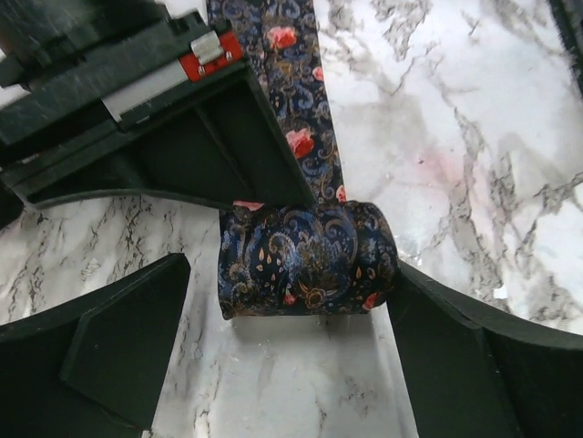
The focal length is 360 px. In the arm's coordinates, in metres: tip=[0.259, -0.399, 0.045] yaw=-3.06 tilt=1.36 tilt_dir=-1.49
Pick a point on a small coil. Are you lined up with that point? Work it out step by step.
Small coil: pixel (305, 260)
Where the gripper would land if lowered straight down: (278, 268)
Offset right in the image ≈ 0.011 m
Offset up in the image ≈ -0.007 m (as if seen from straight overhead; perspective puts the point's pixel above the landing spot)
Image right, in the arm's axes = (cos(yaw), sin(yaw)) = (cos(-3.06), sin(-3.06)) = (-0.997, -0.082)
Image up, in the arm's axes = (-sin(yaw), cos(yaw)) = (0.082, -0.997)
Move = offset right × image right + offset up × image up = 0.011 × (-0.997, -0.082) + (-0.007) × (0.082, -0.997) = (-0.012, 0.006) m
Target = tip + move = (0.259, -0.399) + (-0.012, 0.006) = (0.247, -0.393) m
Length of the move = √((-0.012)² + 0.006²) = 0.013 m
Lined up (within 0.02 m)? 0.013 < 0.02, so yes
